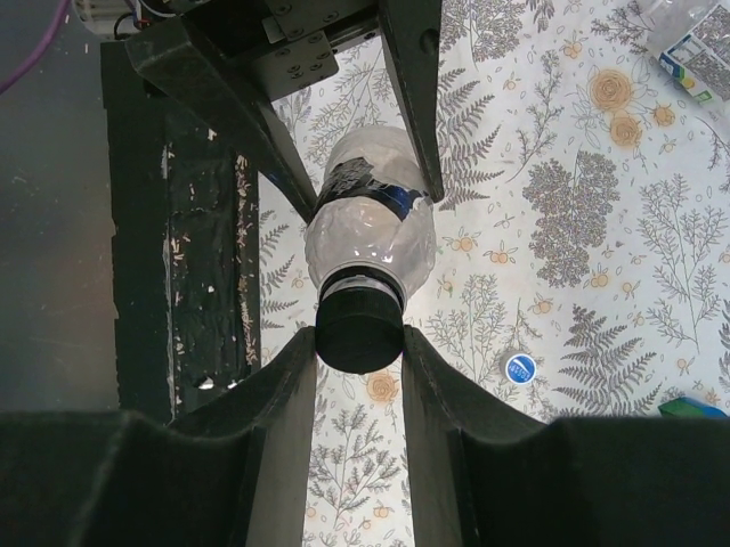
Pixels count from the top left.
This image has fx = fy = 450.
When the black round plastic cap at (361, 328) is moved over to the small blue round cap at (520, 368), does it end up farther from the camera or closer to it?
farther
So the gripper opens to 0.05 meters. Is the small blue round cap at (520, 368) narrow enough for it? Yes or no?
yes
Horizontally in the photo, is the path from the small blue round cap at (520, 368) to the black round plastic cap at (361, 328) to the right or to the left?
left
